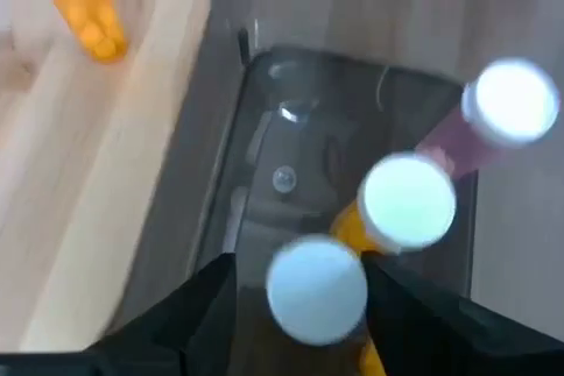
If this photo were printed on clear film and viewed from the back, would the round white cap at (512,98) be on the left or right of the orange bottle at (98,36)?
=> Left.
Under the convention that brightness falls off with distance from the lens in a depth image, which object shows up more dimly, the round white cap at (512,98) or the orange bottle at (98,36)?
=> The orange bottle.
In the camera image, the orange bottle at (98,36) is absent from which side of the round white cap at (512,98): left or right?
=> Right.
